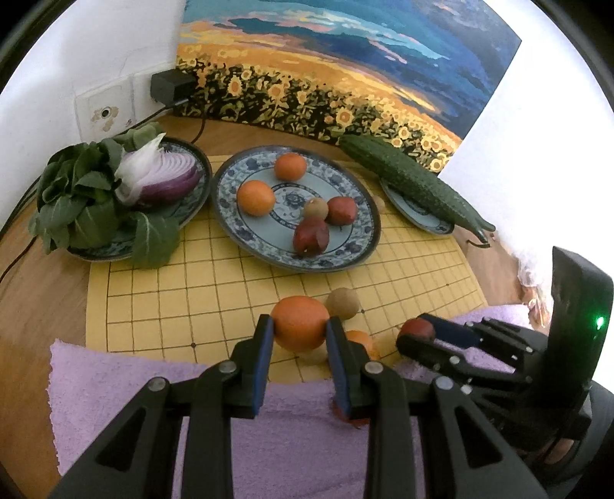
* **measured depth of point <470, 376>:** 101mm.
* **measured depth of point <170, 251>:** 167mm.
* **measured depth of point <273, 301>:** 184mm.
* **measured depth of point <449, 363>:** 117mm.
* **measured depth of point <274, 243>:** 205mm.
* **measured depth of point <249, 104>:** 296mm.
